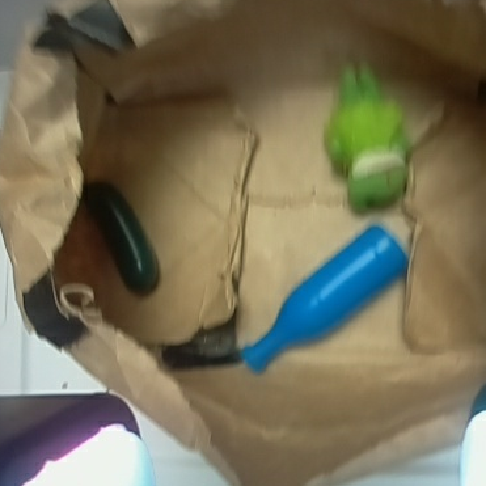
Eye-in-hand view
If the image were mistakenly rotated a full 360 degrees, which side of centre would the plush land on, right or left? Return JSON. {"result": "right"}
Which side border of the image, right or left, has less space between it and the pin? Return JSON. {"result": "right"}
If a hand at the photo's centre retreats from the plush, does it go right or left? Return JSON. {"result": "left"}
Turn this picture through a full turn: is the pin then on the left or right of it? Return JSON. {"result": "right"}
